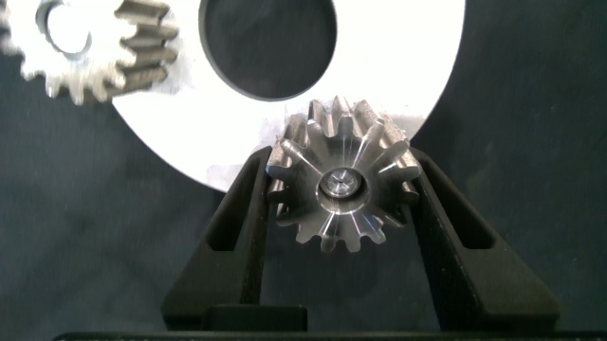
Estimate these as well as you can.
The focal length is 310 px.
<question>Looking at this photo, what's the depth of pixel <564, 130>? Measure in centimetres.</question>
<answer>It's 12.7 cm away.</answer>
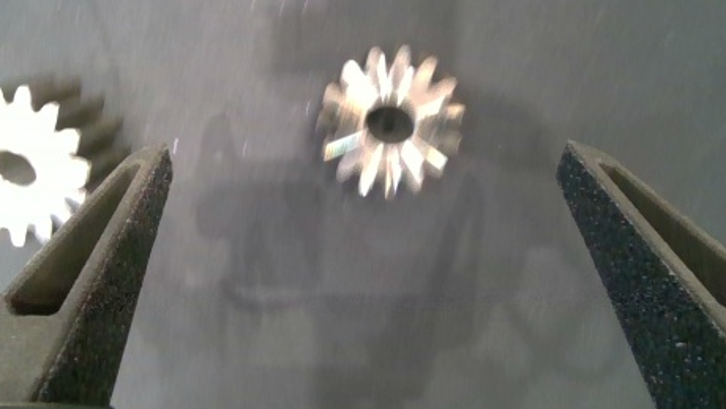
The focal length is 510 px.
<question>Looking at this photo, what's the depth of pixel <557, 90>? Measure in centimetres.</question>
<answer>It's 17.0 cm away.</answer>
